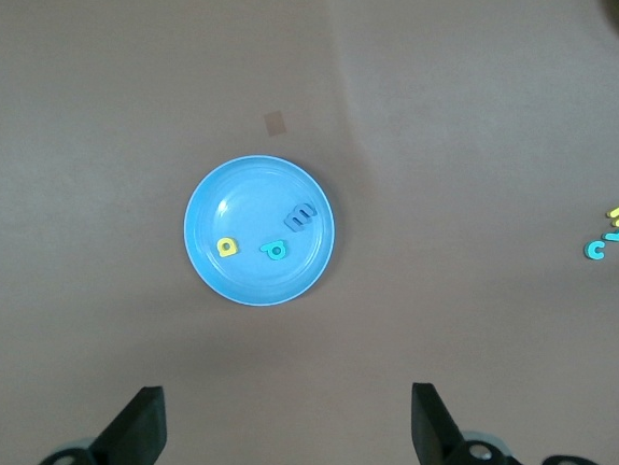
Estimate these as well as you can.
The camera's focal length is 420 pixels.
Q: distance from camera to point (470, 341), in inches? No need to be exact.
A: 22 inches
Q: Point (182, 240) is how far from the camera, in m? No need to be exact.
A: 0.58 metres
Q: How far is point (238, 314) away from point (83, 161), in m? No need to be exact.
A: 0.30 metres
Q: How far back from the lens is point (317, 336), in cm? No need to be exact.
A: 58 centimetres
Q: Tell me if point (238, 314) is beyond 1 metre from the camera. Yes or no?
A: No
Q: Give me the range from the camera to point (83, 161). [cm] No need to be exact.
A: 58 centimetres
